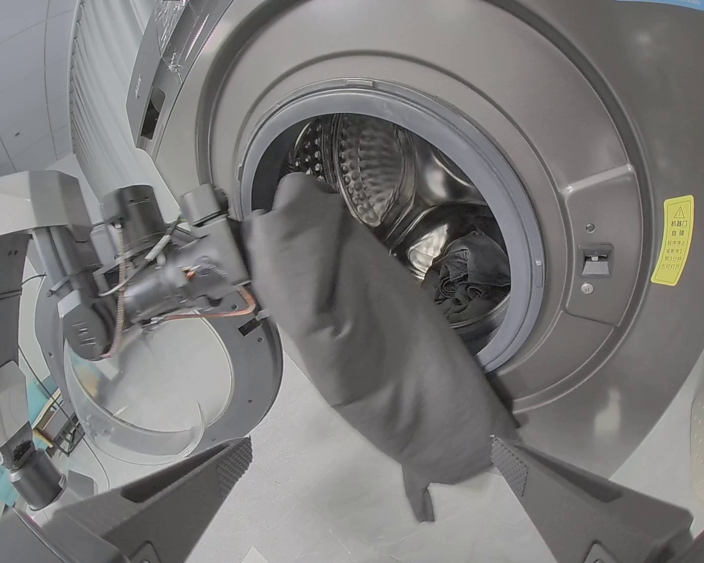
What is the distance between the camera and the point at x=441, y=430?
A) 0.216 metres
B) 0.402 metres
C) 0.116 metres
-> A)
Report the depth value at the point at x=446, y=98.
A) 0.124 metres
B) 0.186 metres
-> A)
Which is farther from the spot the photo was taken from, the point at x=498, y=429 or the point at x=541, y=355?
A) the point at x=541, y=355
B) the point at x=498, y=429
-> B)
